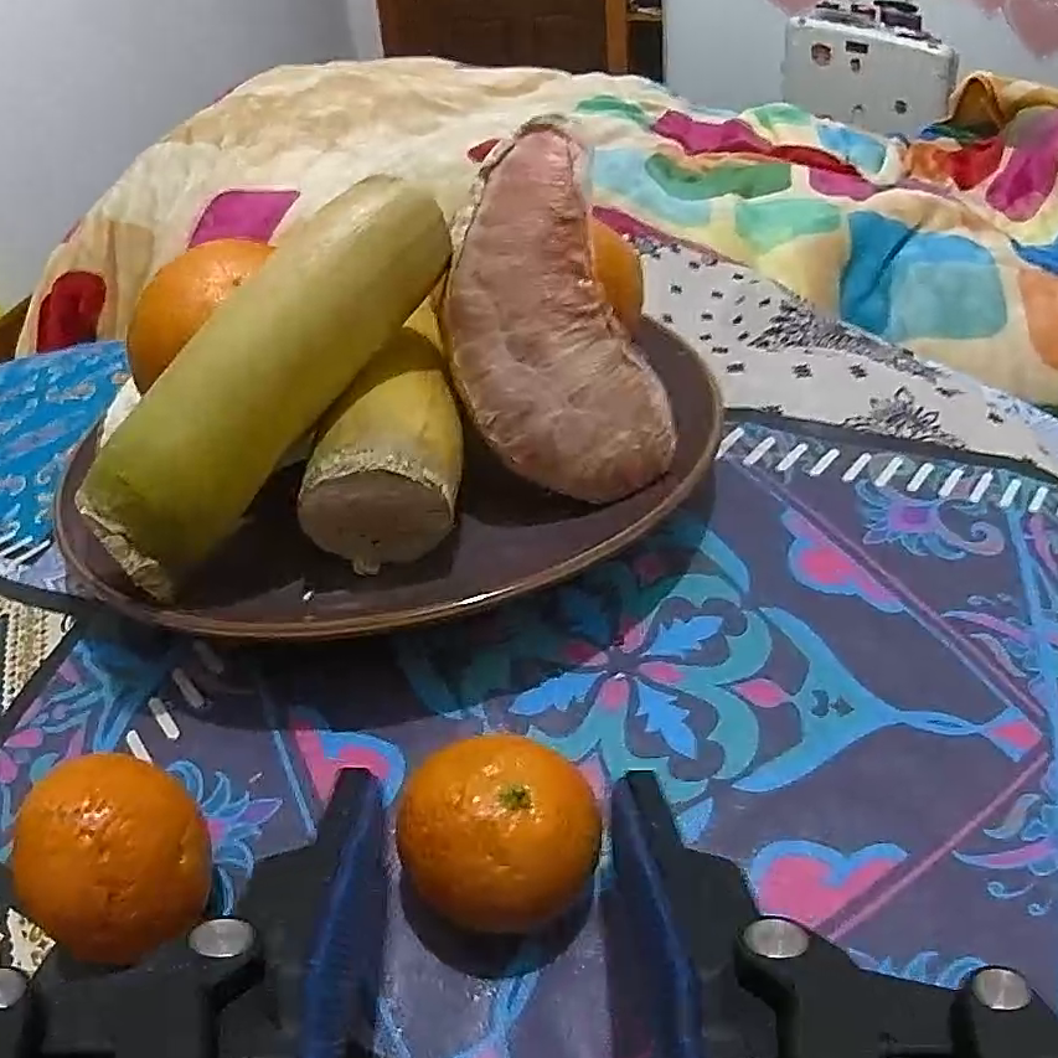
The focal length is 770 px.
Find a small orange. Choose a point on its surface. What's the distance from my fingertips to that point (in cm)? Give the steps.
Where the fingertips would meet: at (495, 821), depth: about 12.9 cm
Small orange: at (495, 819), depth: about 11.1 cm
Forward = object depth - fingertip depth = 11.1 - 12.9 = -1.8 cm
Right of the fingertips: about 0.0 cm
Down from the fingertips: about -0.5 cm
Total distance = sqrt(forward^2 + right^2 + down^2) = sqrt((-1.8)^2 + 0.0^2 + (-0.5)^2) = 1.9 cm
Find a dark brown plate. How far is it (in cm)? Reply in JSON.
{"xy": [522, 540], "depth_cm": 17.8}
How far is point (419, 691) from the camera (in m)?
0.160
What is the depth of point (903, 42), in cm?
103.4
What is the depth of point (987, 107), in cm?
66.0
